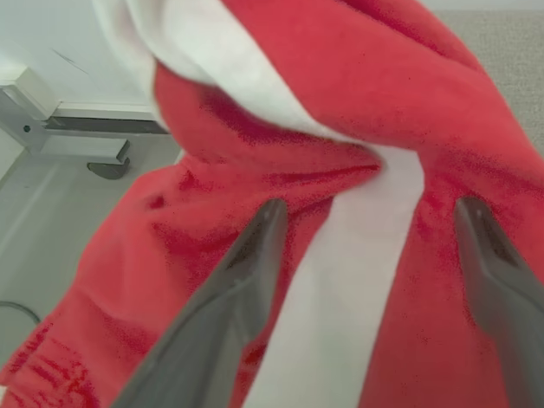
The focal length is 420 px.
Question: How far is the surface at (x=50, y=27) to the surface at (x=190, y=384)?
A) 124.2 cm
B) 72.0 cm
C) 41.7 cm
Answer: B

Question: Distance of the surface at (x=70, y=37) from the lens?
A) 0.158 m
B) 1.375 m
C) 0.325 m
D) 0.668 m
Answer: D

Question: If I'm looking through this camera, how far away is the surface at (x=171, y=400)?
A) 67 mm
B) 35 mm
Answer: A

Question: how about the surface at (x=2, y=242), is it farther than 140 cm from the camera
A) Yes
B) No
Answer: B

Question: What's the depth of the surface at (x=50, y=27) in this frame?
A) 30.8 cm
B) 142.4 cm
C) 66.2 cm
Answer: C

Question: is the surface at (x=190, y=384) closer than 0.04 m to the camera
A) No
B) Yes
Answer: A

